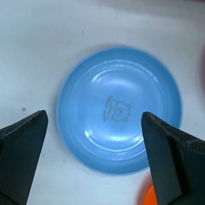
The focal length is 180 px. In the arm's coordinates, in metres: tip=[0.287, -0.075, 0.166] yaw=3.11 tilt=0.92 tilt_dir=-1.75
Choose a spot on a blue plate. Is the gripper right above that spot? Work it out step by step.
Blue plate: pixel (117, 109)
Spot straight below the gripper: (80, 107)
Error right in the picture ≈ 0.061 m
Error up in the picture ≈ -0.004 m
Picture right, in the arm's axes = (cos(yaw), sin(yaw)) = (cos(3.11), sin(3.11)) = (-1.000, 0.032)
Picture up, in the arm's axes = (-sin(yaw), cos(yaw)) = (-0.032, -1.000)
Move = error right · picture right + error up · picture up = 0.061 · (-1.000, 0.032) + (-0.004) · (-0.032, -1.000) = (-0.061, 0.006) m
Target = tip + move = (0.287, -0.075) + (-0.061, 0.006) = (0.226, -0.069) m
Length of the move = √((-0.061)² + 0.006²) = 0.061 m
Lined up (within 0.02 m)? 0.061 ≥ 0.02, so no
